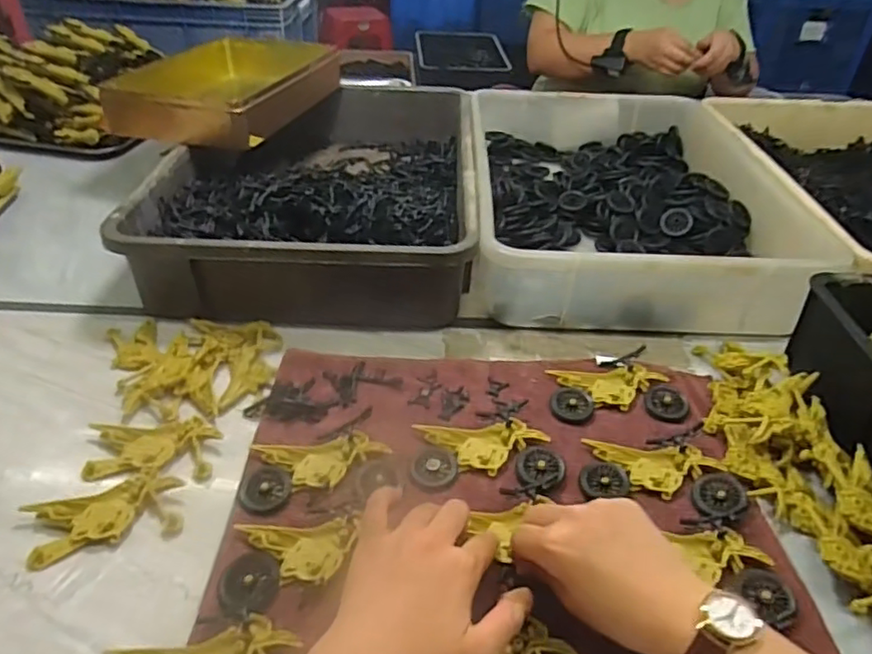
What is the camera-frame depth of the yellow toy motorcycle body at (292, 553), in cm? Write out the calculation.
Edge pixels: (233, 527), (357, 517)
Physical size parallel to the image plane ~ 8.3 cm
Size in the image = sqrt((357 - 233)**2 + (527 - 517)**2) = 124 px
Focal length ~ 620 px
Depth = focal length * physical size / size in the image = 620 * 8.3 / 124 = 41.5 cm
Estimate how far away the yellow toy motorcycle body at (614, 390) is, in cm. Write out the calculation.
Edge pixels: (559, 384), (667, 376)
Physical size parallel to the image plane ~ 9.9 cm
Size in the image = sqrt((667 - 559)**2 + (384 - 376)**2) = 108 px
Depth = focal length * physical size / size in the image = 620 * 9.9 / 108 = 56.8 cm
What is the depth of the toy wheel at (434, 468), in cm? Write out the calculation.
Edge pixels: (409, 468), (458, 468)
Physical size parallel to the image plane ~ 3.8 cm
Size in the image = 458 - 409 = 49 px
Depth = focal length * physical size / size in the image = 620 * 3.8 / 49 = 48.1 cm
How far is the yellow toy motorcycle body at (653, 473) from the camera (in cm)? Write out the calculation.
Edge pixels: (594, 456), (723, 465)
Physical size parallel to the image plane ~ 10.2 cm
Size in the image = sqrt((723 - 594)**2 + (465 - 456)**2) = 129 px
Depth = focal length * physical size / size in the image = 620 * 10.2 / 129 = 49.0 cm
